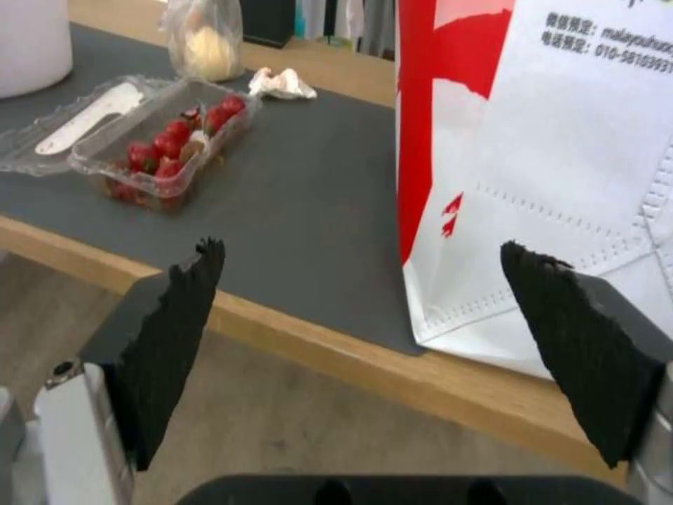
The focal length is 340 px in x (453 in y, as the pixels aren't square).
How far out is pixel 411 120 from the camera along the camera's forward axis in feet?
0.742

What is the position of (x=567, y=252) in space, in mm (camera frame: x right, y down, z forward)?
(128, -1, 189)

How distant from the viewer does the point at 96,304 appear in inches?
45.75

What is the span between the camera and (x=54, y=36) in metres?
0.401

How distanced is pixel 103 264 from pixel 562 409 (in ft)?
1.125

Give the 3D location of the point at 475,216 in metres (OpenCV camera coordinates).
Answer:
(0.080, -0.017, 0.197)

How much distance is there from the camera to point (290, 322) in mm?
248

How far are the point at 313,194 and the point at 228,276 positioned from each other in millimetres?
121

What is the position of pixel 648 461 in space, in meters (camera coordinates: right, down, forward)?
(0.066, 0.033, 0.072)

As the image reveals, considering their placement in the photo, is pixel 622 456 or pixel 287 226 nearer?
pixel 622 456

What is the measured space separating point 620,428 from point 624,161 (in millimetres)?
133

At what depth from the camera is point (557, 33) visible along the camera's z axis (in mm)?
154

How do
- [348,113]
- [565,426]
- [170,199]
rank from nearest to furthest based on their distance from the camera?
[565,426], [170,199], [348,113]

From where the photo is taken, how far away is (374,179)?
389 millimetres

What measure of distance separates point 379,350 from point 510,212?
0.359 feet

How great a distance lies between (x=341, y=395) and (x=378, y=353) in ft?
3.047

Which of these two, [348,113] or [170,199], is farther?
[348,113]

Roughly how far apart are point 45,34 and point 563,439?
1.923 feet

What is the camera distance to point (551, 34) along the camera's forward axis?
15.5 cm

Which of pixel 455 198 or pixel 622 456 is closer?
pixel 622 456

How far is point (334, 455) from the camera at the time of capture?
0.991 metres

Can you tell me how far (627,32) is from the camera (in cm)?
14.8

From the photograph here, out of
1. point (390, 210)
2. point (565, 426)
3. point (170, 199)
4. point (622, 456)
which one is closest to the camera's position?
point (622, 456)
